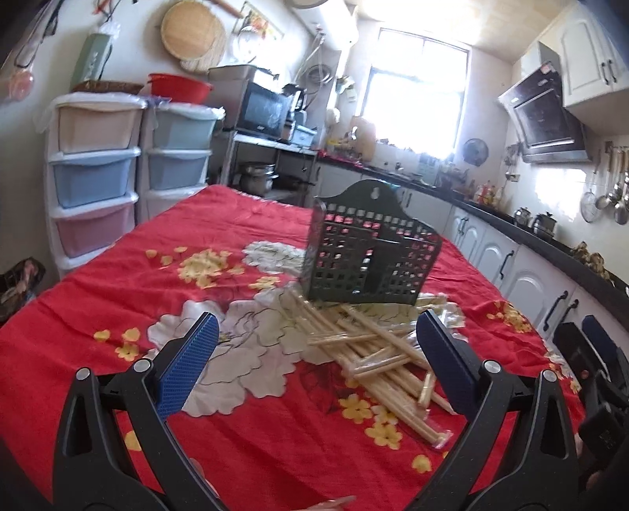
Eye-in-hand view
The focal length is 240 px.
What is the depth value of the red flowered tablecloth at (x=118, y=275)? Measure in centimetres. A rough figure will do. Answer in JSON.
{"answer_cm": 23}
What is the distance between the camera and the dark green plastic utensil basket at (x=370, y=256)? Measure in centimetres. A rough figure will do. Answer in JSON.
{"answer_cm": 30}
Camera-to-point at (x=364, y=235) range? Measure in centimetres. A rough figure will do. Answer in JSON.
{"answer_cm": 28}
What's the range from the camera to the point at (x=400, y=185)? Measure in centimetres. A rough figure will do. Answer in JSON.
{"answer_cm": 186}
